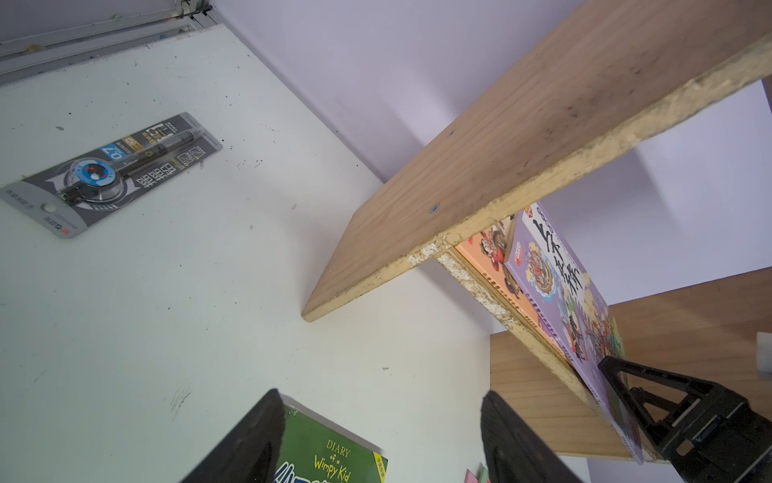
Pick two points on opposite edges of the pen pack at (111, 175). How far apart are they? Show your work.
Real size ≈ 6.1 cm
Endpoints: (100, 147), (124, 205)
Size in pixels = √((124 - 100)² + (205 - 147)²) = 63 px
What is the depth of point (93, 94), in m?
0.280
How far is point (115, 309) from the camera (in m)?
0.228
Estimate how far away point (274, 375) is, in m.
0.287
